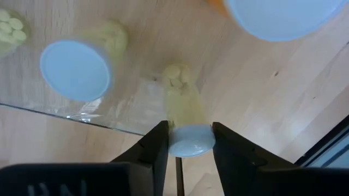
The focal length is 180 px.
left/right + up/down from the tool axis to the small pale yellow bottle near column 185, row 117
left 0.5 cm / up 1.2 cm

